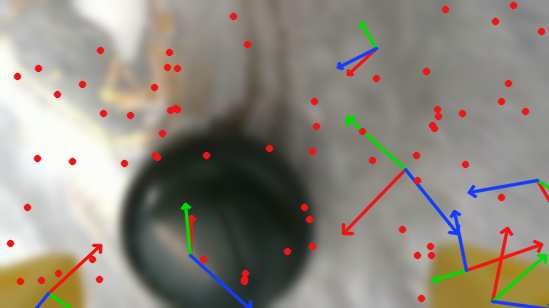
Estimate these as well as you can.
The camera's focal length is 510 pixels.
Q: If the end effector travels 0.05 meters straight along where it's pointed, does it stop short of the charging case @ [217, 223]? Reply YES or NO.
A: NO.
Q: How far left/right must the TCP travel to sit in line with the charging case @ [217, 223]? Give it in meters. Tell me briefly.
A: Approximately 0.009 meters to the left.
